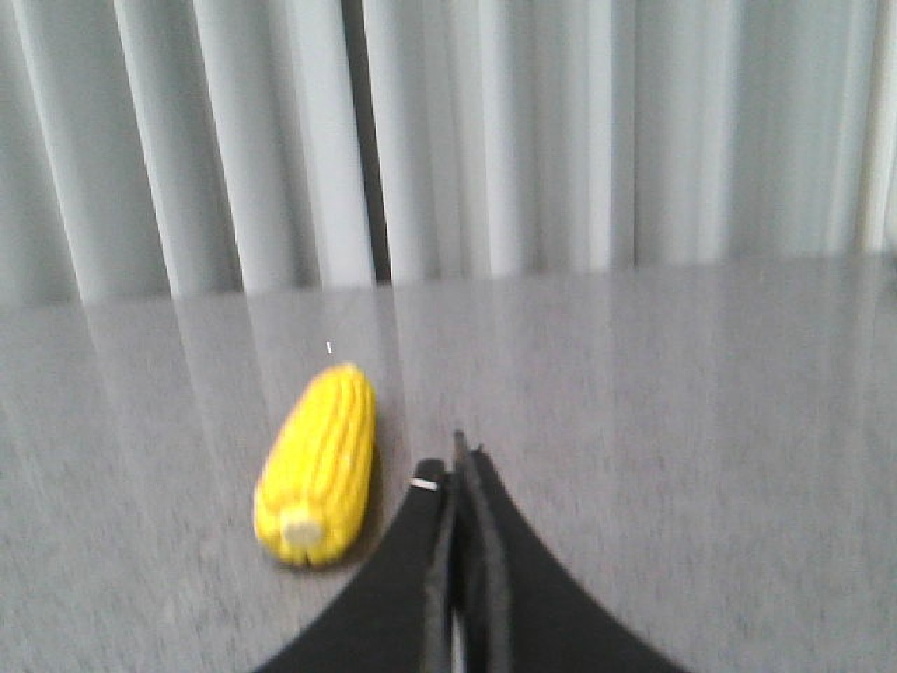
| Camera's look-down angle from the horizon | 19 degrees |
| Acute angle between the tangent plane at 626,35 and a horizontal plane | 89 degrees |
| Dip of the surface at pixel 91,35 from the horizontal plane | 87 degrees |
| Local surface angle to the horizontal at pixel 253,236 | 89 degrees |
